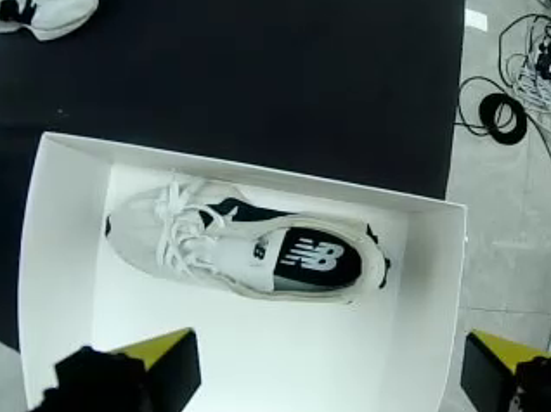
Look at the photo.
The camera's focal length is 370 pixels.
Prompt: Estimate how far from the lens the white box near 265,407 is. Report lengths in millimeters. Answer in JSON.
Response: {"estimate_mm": 387}

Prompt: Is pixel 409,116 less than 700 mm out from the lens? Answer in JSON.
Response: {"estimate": true}

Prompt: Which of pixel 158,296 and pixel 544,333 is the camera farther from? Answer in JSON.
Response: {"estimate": "pixel 544,333"}

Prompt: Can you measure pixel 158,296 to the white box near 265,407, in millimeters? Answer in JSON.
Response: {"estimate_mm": 181}

